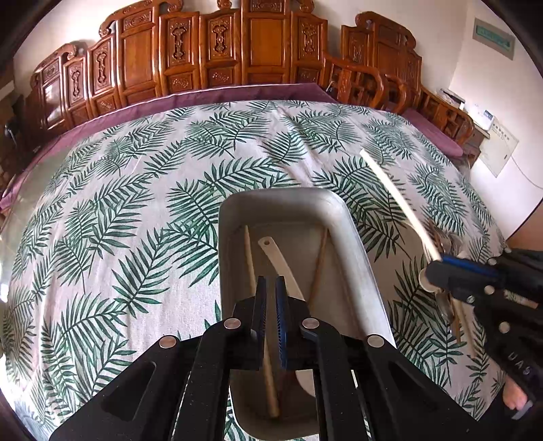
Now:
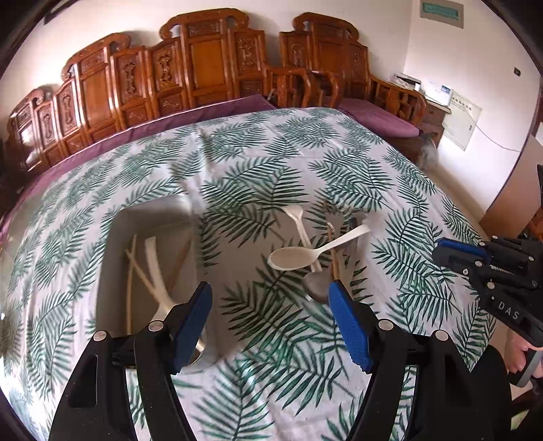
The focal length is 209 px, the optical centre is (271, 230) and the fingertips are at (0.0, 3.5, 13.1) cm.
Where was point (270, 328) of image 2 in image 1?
[409, 347]
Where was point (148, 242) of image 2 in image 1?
[269, 244]
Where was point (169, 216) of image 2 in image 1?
[297, 213]
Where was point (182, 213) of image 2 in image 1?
[318, 212]
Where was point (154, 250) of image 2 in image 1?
[280, 254]
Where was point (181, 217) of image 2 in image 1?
[313, 216]
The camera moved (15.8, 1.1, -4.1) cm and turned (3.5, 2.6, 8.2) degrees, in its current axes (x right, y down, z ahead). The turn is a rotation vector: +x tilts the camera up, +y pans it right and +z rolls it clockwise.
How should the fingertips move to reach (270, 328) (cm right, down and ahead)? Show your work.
Same point in image 1: (409, 347)
Lens distortion: too large to triangulate
Depth ~ 20.2 cm
Right of the camera ~ -0.1 cm
Down from the camera ~ 10.2 cm
From the fingertips = (right, down, depth) - fingertips = (-0.1, 10.2, 20.2) - (0.0, 3.5, 13.1) = (-0.1, 6.7, 7.1) cm
Between the fingers? no
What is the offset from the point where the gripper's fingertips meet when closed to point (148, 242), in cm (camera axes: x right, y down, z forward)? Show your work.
Same point in image 1: (269, 244)
Lens distortion: too large to triangulate
Depth ~ 24.7 cm
Right of the camera ~ -16.6 cm
Down from the camera ~ 1.6 cm
From the fingertips = (right, down, depth) - fingertips = (-16.6, 1.6, 24.7) - (0.0, 3.5, 13.1) = (-16.6, -1.9, 11.6) cm
Between the fingers? no
